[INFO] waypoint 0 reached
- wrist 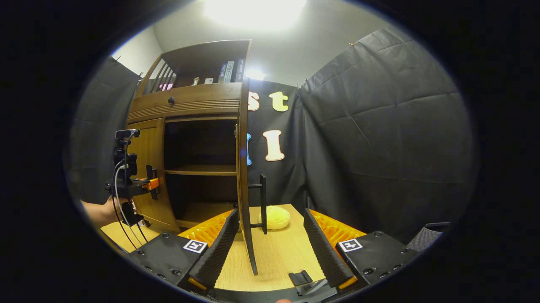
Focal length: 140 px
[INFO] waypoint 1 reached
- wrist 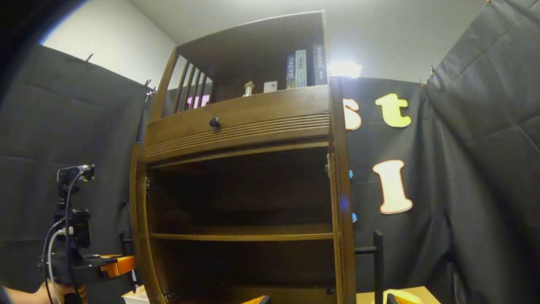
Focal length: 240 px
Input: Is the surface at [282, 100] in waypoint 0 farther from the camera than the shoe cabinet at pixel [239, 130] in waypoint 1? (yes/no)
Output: yes
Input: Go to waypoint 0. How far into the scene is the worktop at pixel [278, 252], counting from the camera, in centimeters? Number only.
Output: 42.6
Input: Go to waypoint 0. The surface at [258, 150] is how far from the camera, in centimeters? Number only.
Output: 124.3
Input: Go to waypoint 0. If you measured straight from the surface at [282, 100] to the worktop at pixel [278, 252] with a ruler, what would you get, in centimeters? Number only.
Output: 148.0
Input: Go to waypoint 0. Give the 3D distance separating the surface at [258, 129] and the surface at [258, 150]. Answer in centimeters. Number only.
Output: 23.2
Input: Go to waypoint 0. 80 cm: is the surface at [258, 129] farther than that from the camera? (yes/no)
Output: yes
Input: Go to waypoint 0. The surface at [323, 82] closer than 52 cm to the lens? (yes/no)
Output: no
